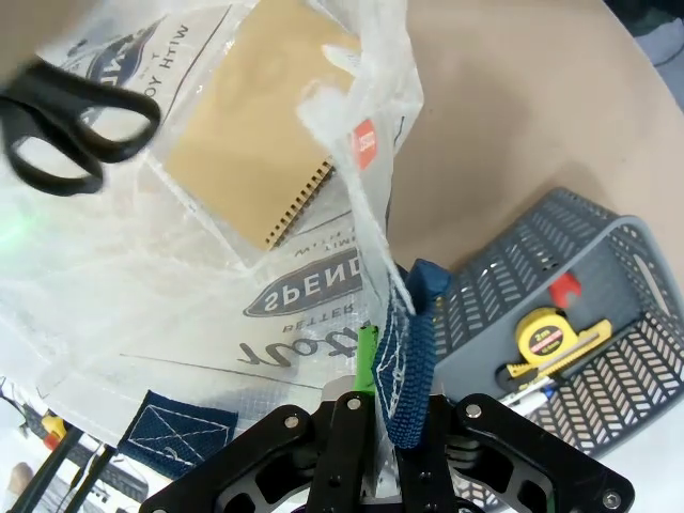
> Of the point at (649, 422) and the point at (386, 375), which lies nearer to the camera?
The point at (386, 375).
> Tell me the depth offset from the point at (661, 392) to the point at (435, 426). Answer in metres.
-0.171 m.
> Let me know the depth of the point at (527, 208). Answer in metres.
0.342 m.
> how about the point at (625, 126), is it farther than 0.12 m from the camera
Yes.
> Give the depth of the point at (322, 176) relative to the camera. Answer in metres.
0.347 m.
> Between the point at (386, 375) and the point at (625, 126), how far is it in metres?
0.367 m.
